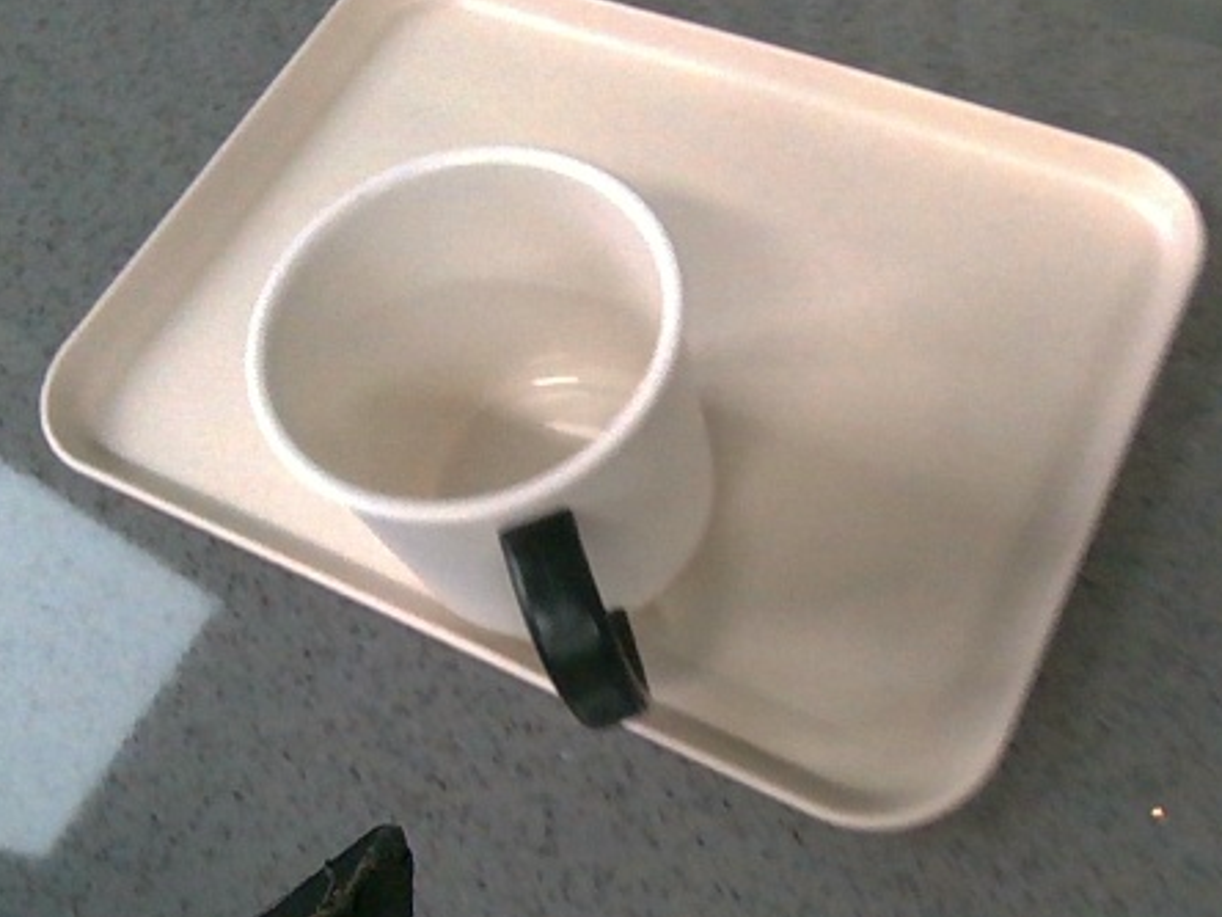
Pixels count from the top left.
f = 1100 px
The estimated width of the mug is 115 millimetres.
